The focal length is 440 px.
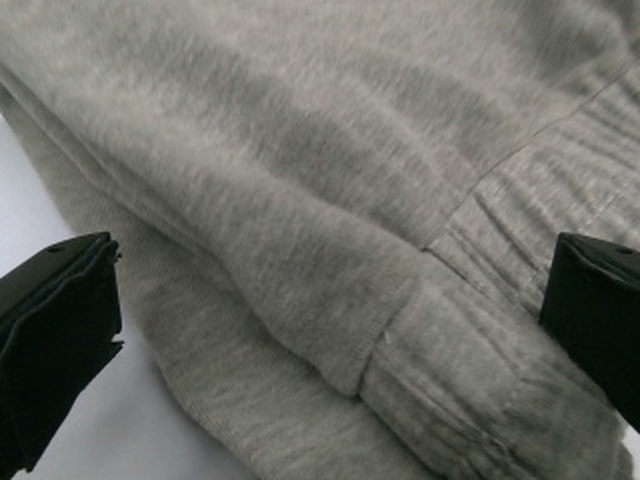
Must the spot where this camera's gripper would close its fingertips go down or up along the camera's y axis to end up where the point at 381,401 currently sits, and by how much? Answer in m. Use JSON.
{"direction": "down", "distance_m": 0.021}

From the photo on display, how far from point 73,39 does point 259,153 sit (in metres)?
0.043

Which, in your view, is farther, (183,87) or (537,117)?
(537,117)

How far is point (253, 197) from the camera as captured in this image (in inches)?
2.98

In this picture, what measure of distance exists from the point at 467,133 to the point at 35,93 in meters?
0.091

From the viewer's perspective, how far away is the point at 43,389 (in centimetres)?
6.4

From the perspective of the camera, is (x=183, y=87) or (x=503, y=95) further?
(x=503, y=95)

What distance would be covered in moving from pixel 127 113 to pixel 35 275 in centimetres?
3.3

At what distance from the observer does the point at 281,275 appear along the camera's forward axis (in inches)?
2.98

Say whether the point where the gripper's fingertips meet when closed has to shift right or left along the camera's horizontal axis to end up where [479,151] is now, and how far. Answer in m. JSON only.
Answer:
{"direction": "right", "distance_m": 0.031}

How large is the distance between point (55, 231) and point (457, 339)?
10.8cm

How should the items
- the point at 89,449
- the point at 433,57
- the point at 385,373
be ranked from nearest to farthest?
1. the point at 385,373
2. the point at 89,449
3. the point at 433,57

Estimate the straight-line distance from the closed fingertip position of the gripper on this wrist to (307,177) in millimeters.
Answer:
38

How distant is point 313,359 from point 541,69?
104 millimetres

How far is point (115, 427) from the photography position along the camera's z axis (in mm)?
98

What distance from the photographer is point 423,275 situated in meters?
0.077

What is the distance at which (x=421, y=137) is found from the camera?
0.321ft

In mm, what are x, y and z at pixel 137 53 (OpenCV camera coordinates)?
(-35, -36, 82)

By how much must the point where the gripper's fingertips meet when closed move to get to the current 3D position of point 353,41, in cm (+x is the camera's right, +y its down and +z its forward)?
(0.5, -6.2, 0.5)

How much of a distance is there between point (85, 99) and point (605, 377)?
10.2cm

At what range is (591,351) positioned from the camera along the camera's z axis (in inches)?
2.93

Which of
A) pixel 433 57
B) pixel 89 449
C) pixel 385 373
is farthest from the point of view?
pixel 433 57

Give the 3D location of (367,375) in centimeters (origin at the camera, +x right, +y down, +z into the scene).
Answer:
(0.8, 2.4, 7.6)

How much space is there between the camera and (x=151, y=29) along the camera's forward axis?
0.082 metres

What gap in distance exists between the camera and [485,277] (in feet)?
0.269

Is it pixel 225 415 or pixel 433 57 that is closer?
pixel 225 415

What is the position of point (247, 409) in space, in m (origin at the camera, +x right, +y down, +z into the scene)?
(-0.014, 0.032, 0.080)
